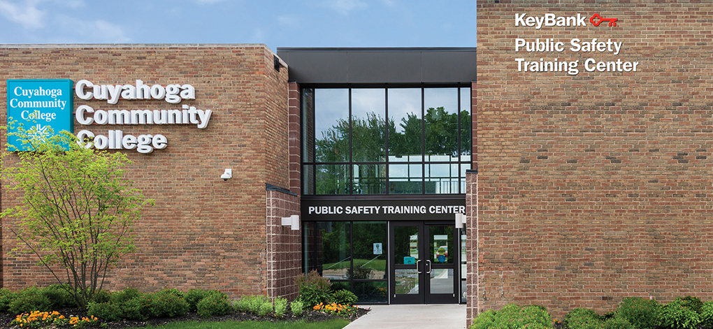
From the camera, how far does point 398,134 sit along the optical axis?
16.0 meters

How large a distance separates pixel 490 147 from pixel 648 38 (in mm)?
3666

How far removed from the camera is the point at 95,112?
13359 mm

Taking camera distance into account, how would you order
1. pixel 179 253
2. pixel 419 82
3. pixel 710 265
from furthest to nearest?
1. pixel 419 82
2. pixel 179 253
3. pixel 710 265

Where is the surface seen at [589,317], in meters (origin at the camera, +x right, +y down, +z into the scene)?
(3.96, 2.60, 9.91)

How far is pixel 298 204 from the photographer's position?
15516 millimetres

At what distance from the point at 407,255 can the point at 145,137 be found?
24.0ft

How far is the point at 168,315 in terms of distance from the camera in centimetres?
1200

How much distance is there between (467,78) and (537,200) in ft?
18.1

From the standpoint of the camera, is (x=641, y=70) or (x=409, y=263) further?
(x=409, y=263)

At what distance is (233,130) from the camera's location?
1345 cm

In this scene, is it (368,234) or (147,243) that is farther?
(368,234)

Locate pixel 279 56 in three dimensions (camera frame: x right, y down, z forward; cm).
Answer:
(-204, -288, 1552)

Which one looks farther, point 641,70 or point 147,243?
point 147,243

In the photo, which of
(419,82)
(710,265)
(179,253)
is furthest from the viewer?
(419,82)

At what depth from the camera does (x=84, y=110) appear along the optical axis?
1338 centimetres

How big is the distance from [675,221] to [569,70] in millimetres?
3455

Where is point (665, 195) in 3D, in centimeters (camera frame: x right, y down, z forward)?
(580, 58, 1094)

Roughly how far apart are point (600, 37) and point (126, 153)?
1039 centimetres

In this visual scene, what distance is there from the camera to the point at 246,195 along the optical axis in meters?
13.3

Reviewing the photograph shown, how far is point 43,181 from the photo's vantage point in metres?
12.3

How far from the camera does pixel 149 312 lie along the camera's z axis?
11.8 metres

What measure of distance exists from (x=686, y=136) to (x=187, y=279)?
35.2ft
